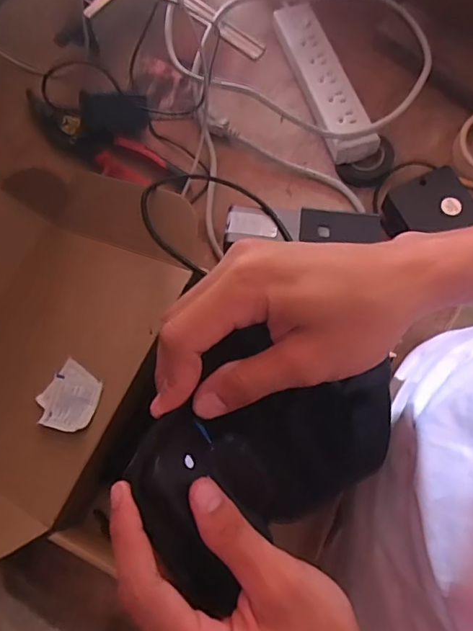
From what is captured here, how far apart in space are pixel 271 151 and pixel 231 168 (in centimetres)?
5.1

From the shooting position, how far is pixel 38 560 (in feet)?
1.567

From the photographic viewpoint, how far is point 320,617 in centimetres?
23.8

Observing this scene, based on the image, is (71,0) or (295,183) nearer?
(295,183)

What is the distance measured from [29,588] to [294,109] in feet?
1.945

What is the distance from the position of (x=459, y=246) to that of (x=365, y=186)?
34.4cm

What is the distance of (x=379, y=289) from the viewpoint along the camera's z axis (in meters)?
0.236

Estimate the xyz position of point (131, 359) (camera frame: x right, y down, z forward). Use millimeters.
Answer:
(-97, 40, 466)

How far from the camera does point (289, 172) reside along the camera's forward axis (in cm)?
58.8

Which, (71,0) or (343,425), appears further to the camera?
(71,0)

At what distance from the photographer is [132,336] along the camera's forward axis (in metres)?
0.475

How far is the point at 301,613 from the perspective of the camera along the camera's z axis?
0.234 meters

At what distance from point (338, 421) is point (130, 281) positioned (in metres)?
0.271

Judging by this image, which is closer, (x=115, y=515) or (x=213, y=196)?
(x=115, y=515)

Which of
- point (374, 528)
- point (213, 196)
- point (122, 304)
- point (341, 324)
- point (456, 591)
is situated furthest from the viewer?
point (213, 196)

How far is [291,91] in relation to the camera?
0.631 metres

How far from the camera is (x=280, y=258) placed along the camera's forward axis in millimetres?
242

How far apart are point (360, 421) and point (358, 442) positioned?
1.4 cm

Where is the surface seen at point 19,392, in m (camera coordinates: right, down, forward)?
(-0.211, 0.075, 0.492)

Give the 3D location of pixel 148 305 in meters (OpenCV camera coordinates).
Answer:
(-0.084, -0.010, 0.482)

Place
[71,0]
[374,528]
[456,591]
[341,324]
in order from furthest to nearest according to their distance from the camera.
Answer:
[71,0], [374,528], [456,591], [341,324]

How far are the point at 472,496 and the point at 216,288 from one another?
0.202 meters

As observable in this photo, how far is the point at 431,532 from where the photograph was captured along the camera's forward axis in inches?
12.46
